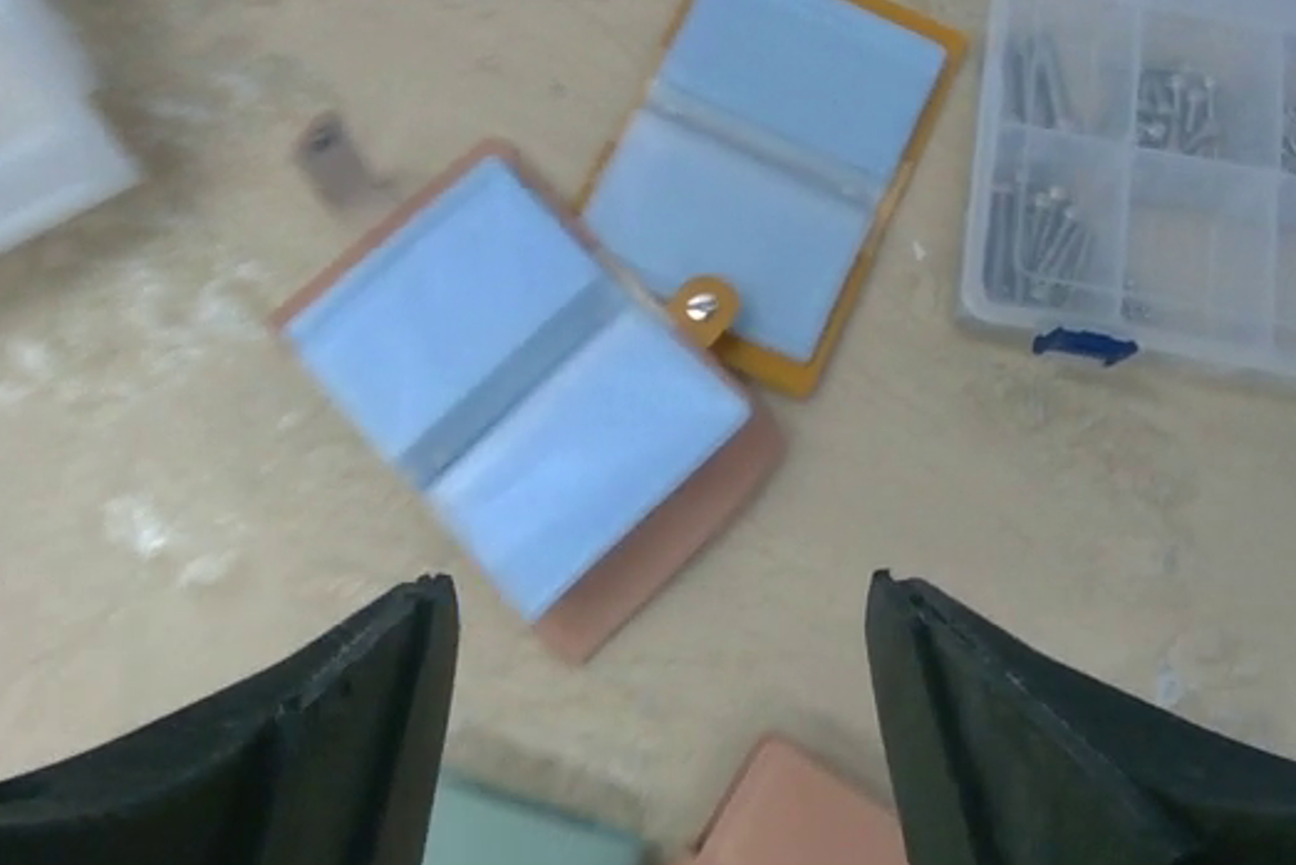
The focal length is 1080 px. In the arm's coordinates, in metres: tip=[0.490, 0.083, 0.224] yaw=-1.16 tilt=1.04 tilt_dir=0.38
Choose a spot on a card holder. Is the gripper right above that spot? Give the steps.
Card holder: pixel (757, 162)
Where the gripper would land: (631, 664)
Error right in the picture ≈ 0.044 m
Error up in the picture ≈ 0.174 m
Picture right, in the arm's axes = (cos(yaw), sin(yaw)) = (cos(-1.16), sin(-1.16)) = (0.399, -0.917)
Picture up, in the arm's axes = (-sin(yaw), cos(yaw)) = (0.917, 0.399)
Move = error right × picture right + error up × picture up = 0.044 × (0.399, -0.917) + 0.174 × (0.917, 0.399) = (0.177, 0.029) m
New position = tip + move = (0.490, 0.083) + (0.177, 0.029) = (0.667, 0.112) m
Distance to move = √(0.177² + 0.029²) = 0.179 m
Lined up (within 0.02 m)? 0.179 ≥ 0.02, so no
